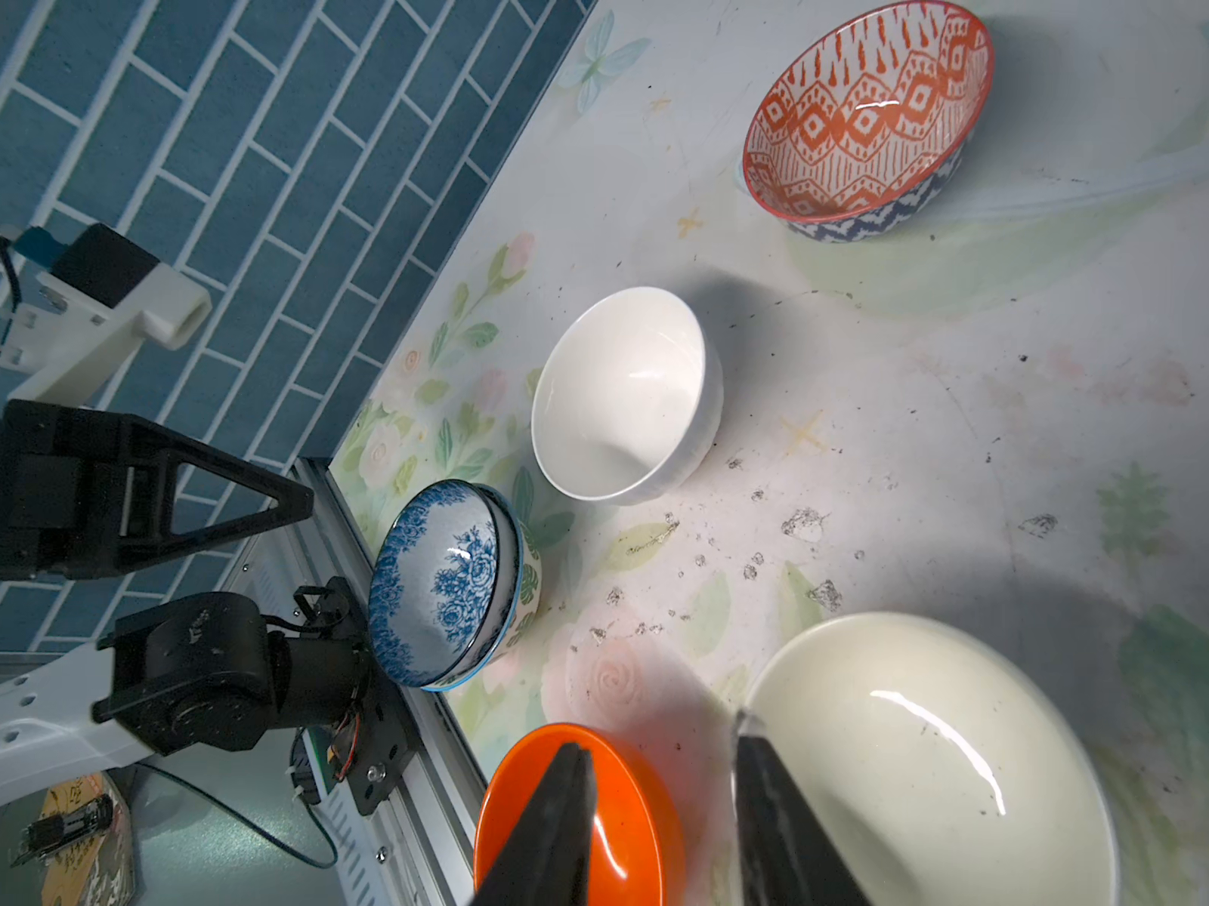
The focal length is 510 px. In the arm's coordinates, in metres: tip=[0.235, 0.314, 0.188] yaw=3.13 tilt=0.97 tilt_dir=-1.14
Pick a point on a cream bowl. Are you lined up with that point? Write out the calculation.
Cream bowl: at (629, 388)
Going straight down, the gripper lands at: (848, 718)
Offset right in the image ≈ -0.107 m
Offset up in the image ≈ 0.179 m
Image right, in the arm's axes = (cos(yaw), sin(yaw)) = (cos(3.13), sin(3.13)) = (-1.000, 0.012)
Image up, in the arm's axes = (-sin(yaw), cos(yaw)) = (-0.012, -1.000)
Move = offset right · image right + offset up · image up = -0.107 · (-1.000, 0.012) + 0.179 · (-0.012, -1.000) = (0.105, -0.180) m
Goal = tip + move = (0.235, 0.314) + (0.105, -0.180) = (0.340, 0.134) m
Length of the move = √(0.105² + (-0.180)²) = 0.208 m
Lined up (within 0.02 m)? 0.208 ≥ 0.02, so no
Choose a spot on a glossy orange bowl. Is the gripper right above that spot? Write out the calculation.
Glossy orange bowl: at (639, 863)
Going straight down, the gripper lands at: (848, 718)
Offset right in the image ≈ -0.108 m
Offset up in the image ≈ -0.066 m
Image right, in the arm's axes = (cos(yaw), sin(yaw)) = (cos(3.13), sin(3.13)) = (-1.000, 0.012)
Image up, in the arm's axes = (-sin(yaw), cos(yaw)) = (-0.012, -1.000)
Move = offset right · image right + offset up · image up = -0.108 · (-1.000, 0.012) + (-0.066) · (-0.012, -1.000) = (0.109, 0.065) m
Goal = tip + move = (0.235, 0.314) + (0.109, 0.065) = (0.344, 0.379) m
Length of the move = √(0.109² + 0.065²) = 0.127 m
Lined up (within 0.02 m)? 0.127 ≥ 0.02, so no
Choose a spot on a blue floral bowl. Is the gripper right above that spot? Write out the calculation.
Blue floral bowl: at (438, 571)
Going straight down, the gripper lands at: (848, 718)
Offset right in the image ≈ -0.258 m
Offset up in the image ≈ 0.080 m
Image right, in the arm's axes = (cos(yaw), sin(yaw)) = (cos(3.13), sin(3.13)) = (-1.000, 0.012)
Image up, in the arm's axes = (-sin(yaw), cos(yaw)) = (-0.012, -1.000)
Move = offset right · image right + offset up · image up = -0.258 · (-1.000, 0.012) + 0.080 · (-0.012, -1.000) = (0.257, -0.083) m
Goal = tip + move = (0.235, 0.314) + (0.257, -0.083) = (0.492, 0.231) m
Length of the move = √(0.257² + (-0.083)²) = 0.270 m
Lined up (within 0.02 m)? 0.270 ≥ 0.02, so no
